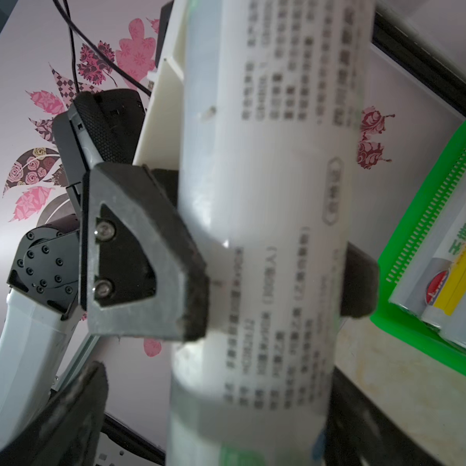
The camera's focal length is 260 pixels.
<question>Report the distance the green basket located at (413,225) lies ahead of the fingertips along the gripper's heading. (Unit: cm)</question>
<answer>29.6 cm</answer>
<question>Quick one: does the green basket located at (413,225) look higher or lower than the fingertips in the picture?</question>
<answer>Higher</answer>
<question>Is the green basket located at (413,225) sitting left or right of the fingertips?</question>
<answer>Right</answer>
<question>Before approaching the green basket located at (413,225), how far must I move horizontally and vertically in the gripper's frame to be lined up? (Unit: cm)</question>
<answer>Right by 31.5 cm; down by 9.3 cm</answer>
